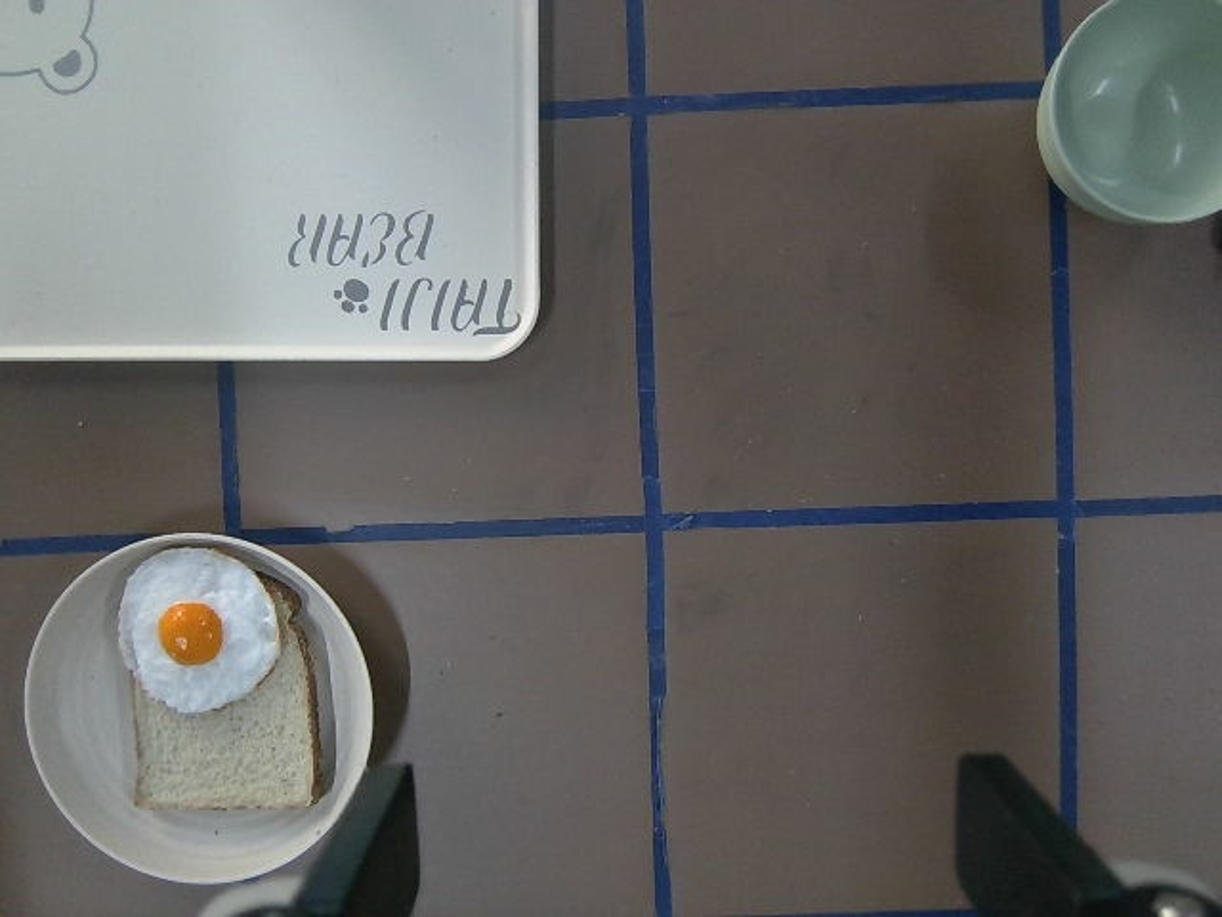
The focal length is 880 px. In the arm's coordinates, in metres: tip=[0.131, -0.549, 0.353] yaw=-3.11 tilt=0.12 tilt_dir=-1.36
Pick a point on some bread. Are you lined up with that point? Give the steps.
Bread: pixel (249, 753)
Where the gripper would land: (652, 571)
Error right in the picture ≈ -0.233 m
Error up in the picture ≈ -0.099 m
Picture right, in the arm's axes = (cos(yaw), sin(yaw)) = (cos(-3.11), sin(-3.11)) = (-1.000, -0.032)
Picture up, in the arm's axes = (-sin(yaw), cos(yaw)) = (0.032, -1.000)
Move = error right × picture right + error up × picture up = -0.233 × (-1.000, -0.032) + (-0.099) × (0.032, -1.000) = (0.230, 0.106) m
Target = tip + move = (0.131, -0.549) + (0.230, 0.106) = (0.361, -0.443) m
Length of the move = √(0.230² + 0.106²) = 0.253 m
Lined up (within 0.02 m)? 0.253 ≥ 0.02, so no
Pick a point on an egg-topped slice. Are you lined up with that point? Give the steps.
Egg-topped slice: pixel (197, 612)
Where the gripper would land: (652, 571)
Error right in the picture ≈ -0.254 m
Error up in the picture ≈ -0.015 m
Picture right, in the arm's axes = (cos(yaw), sin(yaw)) = (cos(-3.11), sin(-3.11)) = (-1.000, -0.032)
Picture up, in the arm's axes = (-sin(yaw), cos(yaw)) = (0.032, -1.000)
Move = error right × picture right + error up × picture up = -0.254 × (-1.000, -0.032) + (-0.015) × (0.032, -1.000) = (0.254, 0.023) m
Target = tip + move = (0.131, -0.549) + (0.254, 0.023) = (0.385, -0.526) m
Length of the move = √(0.254² + 0.023²) = 0.255 m
Lined up (within 0.02 m)? 0.255 ≥ 0.02, so no
